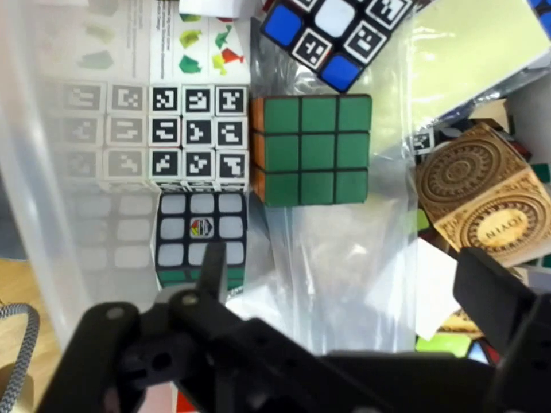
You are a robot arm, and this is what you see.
(1) Could you work out the distance between the white-faced cube @ [202, 226] and pixel [290, 42]? Roughly is fine.
Solution: About 11 centimetres.
(2) camera to the black-and-white patterned cube @ [198, 132] distance pls
Roughly is fine.
Solution: I'd say 23 centimetres.
(3) Depth estimate for the carved wooden cube @ [495, 195], please. Roughly is fine.
Solution: Close to 24 centimetres.
(4) Where along the depth axis is the white-faced cube @ [202, 226], counting from the camera? Roughly is fine.
Solution: About 25 centimetres from the camera.
(5) Tell me the distance between the camera and the blue-and-white cube @ [336, 41]. Roughly is fine.
Solution: Roughly 22 centimetres from the viewpoint.
(6) At what distance from the camera does pixel [334, 207] appear? Roughly is fine.
Solution: I'd estimate 26 centimetres.
